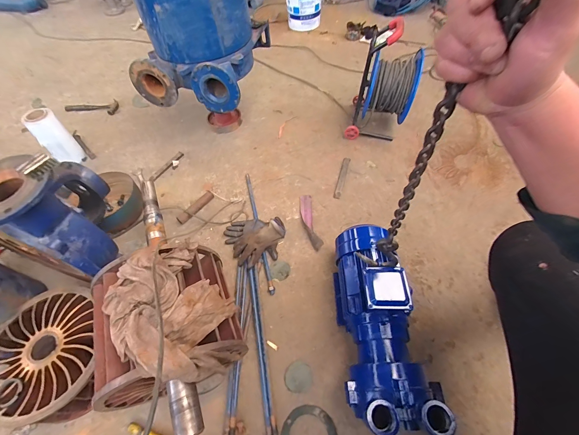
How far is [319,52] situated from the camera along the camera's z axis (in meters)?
1.844

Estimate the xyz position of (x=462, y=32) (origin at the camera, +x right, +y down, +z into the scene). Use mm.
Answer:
(141, -150, 222)

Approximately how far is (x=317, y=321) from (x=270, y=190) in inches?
22.43

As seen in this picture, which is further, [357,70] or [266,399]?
[357,70]

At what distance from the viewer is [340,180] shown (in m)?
1.168

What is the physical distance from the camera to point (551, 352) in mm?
438

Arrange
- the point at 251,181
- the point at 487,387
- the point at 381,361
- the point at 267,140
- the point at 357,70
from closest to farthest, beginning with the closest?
the point at 381,361
the point at 487,387
the point at 251,181
the point at 267,140
the point at 357,70

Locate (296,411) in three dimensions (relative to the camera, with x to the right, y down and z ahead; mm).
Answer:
(20, 529, 733)

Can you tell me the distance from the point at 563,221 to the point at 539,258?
19.7cm

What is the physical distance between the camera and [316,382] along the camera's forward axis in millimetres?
772

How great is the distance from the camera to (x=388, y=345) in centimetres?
68.9

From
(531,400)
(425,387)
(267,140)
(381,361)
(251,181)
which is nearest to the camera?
(531,400)

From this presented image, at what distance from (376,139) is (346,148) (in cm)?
15.0

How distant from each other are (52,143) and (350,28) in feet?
6.101

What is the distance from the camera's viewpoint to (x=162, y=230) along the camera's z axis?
33.86 inches

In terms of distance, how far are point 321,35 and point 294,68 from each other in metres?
0.459

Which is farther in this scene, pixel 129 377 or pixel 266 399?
pixel 266 399

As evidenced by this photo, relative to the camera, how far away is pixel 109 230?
1.007 metres

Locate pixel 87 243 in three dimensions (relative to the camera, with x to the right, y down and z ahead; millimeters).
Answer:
(-557, 72, 729)

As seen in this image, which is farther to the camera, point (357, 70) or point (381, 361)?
point (357, 70)

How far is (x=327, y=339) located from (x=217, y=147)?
98.9 cm

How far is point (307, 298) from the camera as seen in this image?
0.911 m

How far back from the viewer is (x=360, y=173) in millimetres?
1182
